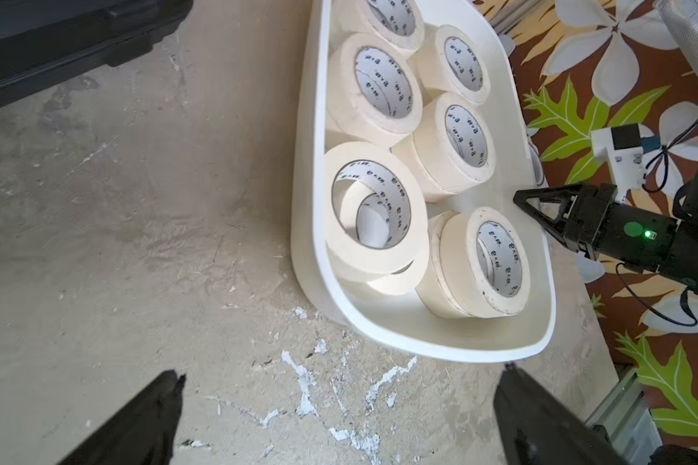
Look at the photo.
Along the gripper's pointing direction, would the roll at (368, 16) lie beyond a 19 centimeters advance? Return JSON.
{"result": true}
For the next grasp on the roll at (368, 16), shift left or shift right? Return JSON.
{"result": "right"}
